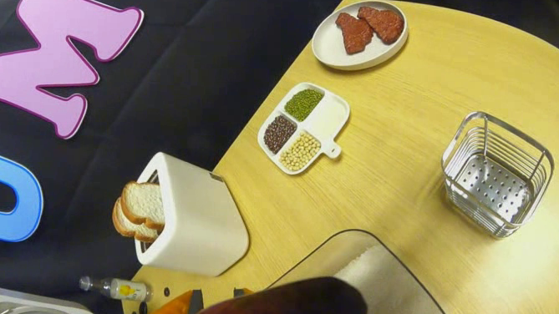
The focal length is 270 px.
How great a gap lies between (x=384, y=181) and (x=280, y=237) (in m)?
0.184

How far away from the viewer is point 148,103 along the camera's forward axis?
54.5 centimetres

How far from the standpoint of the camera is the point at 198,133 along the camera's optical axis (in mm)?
643

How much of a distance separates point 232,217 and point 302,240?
123 millimetres

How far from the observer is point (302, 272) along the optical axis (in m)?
0.340

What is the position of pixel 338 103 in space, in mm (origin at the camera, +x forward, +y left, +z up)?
(417, -98, 97)

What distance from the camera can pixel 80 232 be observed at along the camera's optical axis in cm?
53.8

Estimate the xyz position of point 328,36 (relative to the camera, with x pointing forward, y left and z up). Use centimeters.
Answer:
(49.0, -11.4, 27.5)

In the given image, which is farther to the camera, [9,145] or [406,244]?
[9,145]

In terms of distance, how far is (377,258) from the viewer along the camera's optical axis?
0.916ft

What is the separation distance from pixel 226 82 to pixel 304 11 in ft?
1.117

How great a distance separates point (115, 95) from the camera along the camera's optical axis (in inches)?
19.56

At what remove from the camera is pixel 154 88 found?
21.29 inches

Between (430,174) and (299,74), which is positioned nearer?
(430,174)

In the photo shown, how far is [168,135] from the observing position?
23.70 inches

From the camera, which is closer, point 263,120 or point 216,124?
point 263,120

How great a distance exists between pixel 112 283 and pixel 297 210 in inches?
18.65
